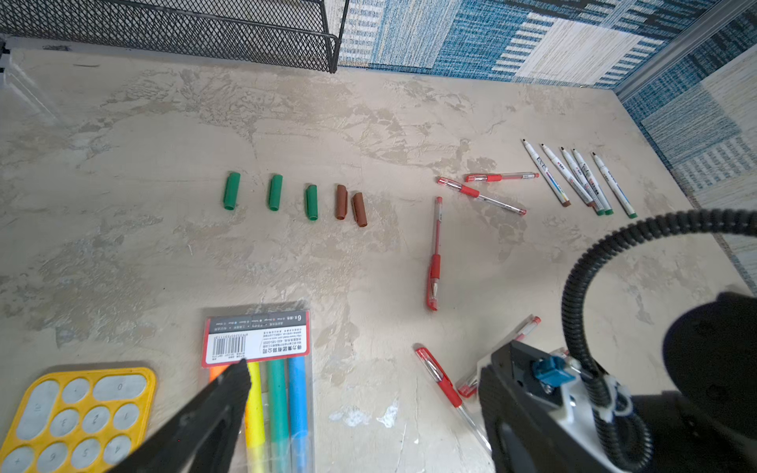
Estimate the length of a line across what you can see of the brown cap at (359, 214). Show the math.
Actual span ~ 4.3 cm
Edges: (356, 193), (362, 227)
Span in pixels = sqrt((362 - 356)**2 + (227 - 193)**2) = 35 px
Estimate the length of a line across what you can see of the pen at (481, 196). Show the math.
Actual span ~ 14.8 cm
Edges: (438, 178), (525, 214)
Span in pixels = sqrt((525 - 438)**2 + (214 - 178)**2) = 94 px
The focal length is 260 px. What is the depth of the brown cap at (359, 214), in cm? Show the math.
Distance from the camera = focal length * actual span / span in pixels = 260 * 4.3 / 35 = 31.9 cm
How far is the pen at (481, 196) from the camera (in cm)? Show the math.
Distance from the camera = focal length * actual span / span in pixels = 260 * 14.8 / 94 = 40.9 cm
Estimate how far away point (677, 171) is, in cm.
59.1
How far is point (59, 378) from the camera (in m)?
0.206
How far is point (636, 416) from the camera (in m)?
0.180
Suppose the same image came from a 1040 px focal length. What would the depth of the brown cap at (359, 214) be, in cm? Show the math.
Distance from the camera = focal length * actual span / span in pixels = 1040 * 4.3 / 35 = 127.8 cm
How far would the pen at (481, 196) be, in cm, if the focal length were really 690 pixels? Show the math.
Distance from the camera = focal length * actual span / span in pixels = 690 * 14.8 / 94 = 108.6 cm
